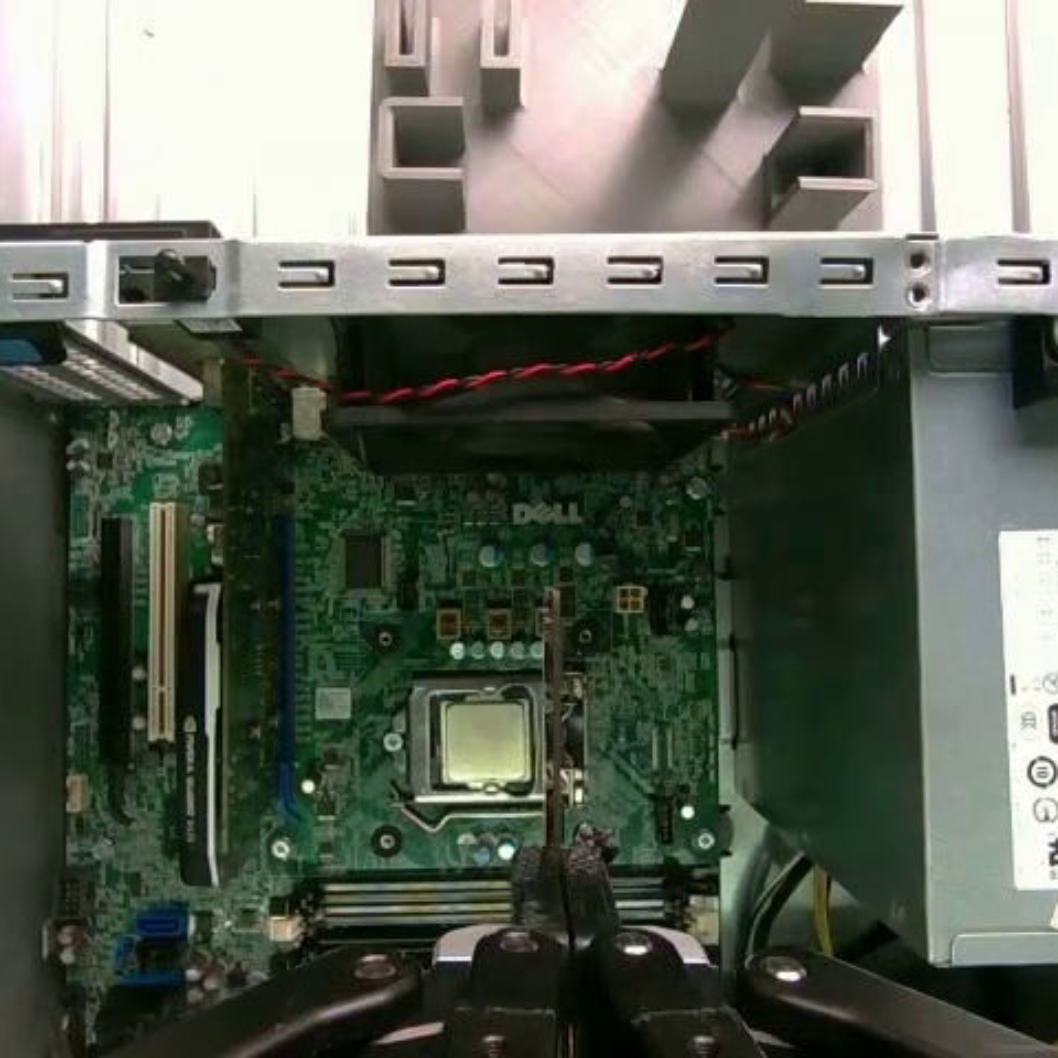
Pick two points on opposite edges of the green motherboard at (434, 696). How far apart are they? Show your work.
Real size ≈ 24.3 cm
Edges: (69, 706), (717, 689)
Size in the image = √((717 − 69)² + (706 − 689)²) = 648 px
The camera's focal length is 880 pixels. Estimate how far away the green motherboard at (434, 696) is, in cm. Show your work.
Distance from the camera = focal length × real size ÷ size in the image = 880 × 24.3 ÷ 648 = 33.0 cm
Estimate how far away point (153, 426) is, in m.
0.329
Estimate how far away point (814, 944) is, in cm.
33.6
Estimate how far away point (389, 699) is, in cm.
32.7
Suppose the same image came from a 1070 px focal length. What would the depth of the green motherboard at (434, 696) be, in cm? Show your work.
Distance from the camera = focal length × real size ÷ size in the image = 1070 × 24.3 ÷ 648 = 40.1 cm
